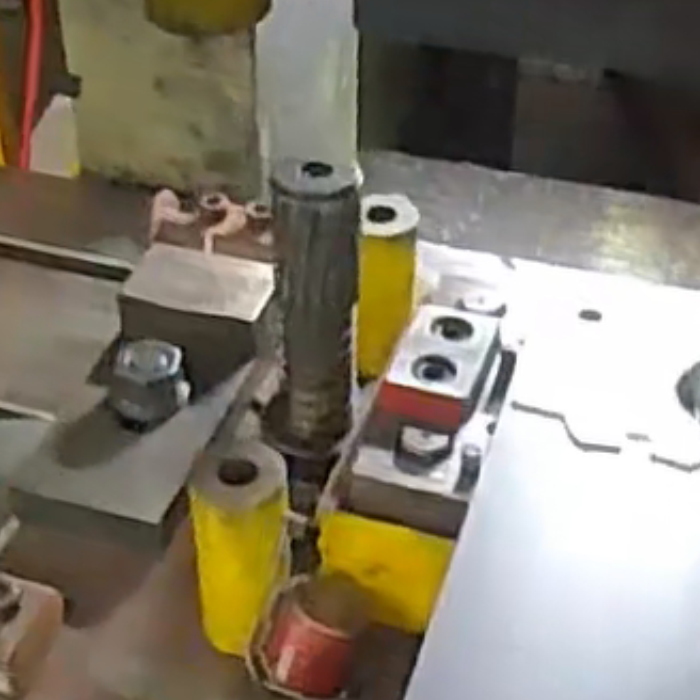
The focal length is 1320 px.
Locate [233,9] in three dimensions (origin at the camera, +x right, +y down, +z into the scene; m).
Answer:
(-0.035, -0.103, 0.397)

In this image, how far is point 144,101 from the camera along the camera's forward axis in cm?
109.5

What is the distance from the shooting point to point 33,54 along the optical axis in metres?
1.306

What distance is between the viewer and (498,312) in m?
0.632

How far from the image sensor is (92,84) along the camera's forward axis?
3.589ft

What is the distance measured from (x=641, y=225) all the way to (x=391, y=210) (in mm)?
804

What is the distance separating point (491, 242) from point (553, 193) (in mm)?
179

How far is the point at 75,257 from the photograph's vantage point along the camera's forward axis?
104.4 cm

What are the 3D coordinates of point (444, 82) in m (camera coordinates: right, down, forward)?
(0.137, -0.391, 1.933)

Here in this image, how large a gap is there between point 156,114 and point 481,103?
3.195ft

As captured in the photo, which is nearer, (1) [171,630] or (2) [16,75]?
(1) [171,630]

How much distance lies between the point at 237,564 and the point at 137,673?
7.1cm

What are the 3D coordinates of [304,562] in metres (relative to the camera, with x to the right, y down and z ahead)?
(-0.020, 0.092, 0.569)

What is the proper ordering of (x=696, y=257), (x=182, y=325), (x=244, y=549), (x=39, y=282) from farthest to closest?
(x=696, y=257)
(x=39, y=282)
(x=182, y=325)
(x=244, y=549)

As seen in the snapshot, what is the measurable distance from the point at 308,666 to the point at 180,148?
634mm

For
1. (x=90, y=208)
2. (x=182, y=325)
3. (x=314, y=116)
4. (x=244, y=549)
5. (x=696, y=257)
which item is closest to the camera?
(x=244, y=549)

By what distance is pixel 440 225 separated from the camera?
1386 mm

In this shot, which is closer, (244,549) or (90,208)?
(244,549)

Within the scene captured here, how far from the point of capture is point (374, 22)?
1.397 feet

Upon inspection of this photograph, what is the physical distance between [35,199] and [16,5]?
25.4 cm

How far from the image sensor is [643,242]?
1408mm

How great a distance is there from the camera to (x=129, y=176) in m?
1.122
